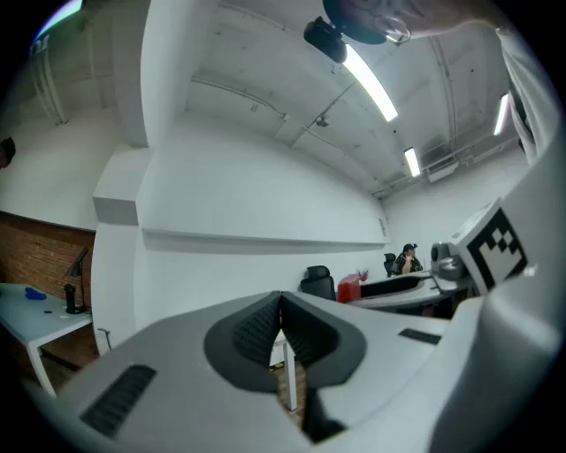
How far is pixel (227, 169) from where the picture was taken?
~1.29 metres
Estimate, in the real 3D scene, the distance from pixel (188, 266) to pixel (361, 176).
~3.67 metres
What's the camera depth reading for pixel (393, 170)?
~2.61 metres
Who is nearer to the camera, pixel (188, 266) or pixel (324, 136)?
Pixel (188, 266)
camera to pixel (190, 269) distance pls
~0.99 metres
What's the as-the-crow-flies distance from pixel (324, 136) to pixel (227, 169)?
~1.63 metres
